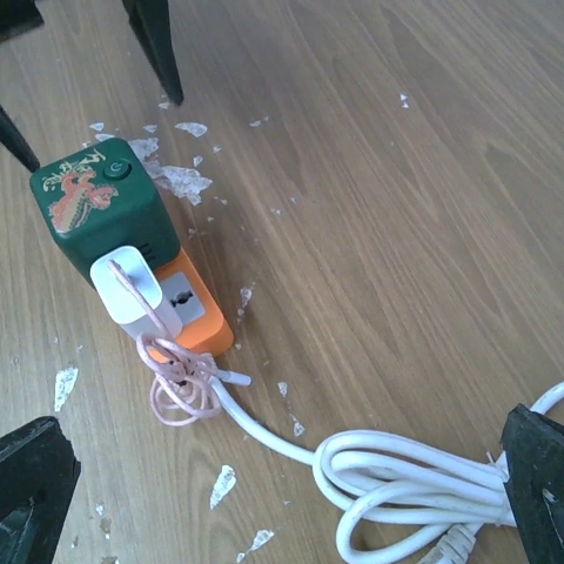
Is the gripper's alignment error with respect to the orange plastic socket block seen at (x=207, y=334) at most 0.04 m?
Answer: nope
Which object is closer to the gripper's fingertips, the white plug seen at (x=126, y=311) or the dark green cube seen at (x=98, y=196)?
Answer: the white plug
